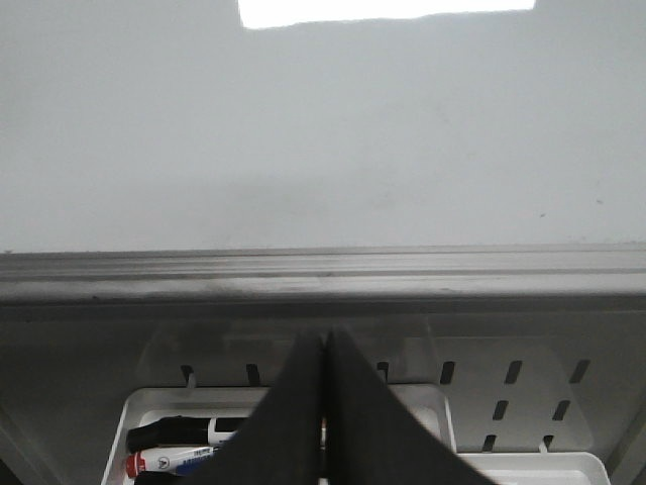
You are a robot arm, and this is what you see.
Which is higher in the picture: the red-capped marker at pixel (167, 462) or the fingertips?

The fingertips.

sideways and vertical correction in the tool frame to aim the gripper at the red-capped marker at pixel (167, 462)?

Left: 3.6 inches, then down: 6.1 inches.

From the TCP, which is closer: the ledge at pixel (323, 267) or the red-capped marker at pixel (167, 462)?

The ledge.

